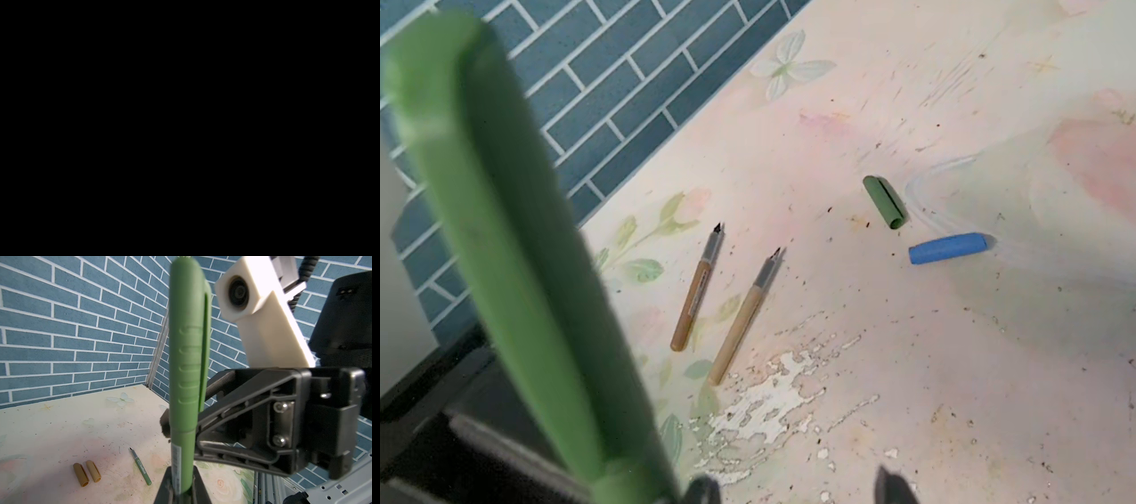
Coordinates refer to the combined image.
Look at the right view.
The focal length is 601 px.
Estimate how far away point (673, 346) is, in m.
0.52
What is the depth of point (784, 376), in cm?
46.3
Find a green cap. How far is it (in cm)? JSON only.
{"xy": [881, 203], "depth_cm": 51.9}
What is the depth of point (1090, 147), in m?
0.48
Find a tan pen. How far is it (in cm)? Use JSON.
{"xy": [746, 318], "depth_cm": 50.8}
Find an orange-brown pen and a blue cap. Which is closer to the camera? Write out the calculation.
Orange-brown pen: pixel (699, 288), depth ≈ 54.7 cm
Blue cap: pixel (948, 247), depth ≈ 46.6 cm
Comparison: 46.6 < 54.7
Closer to the camera: blue cap
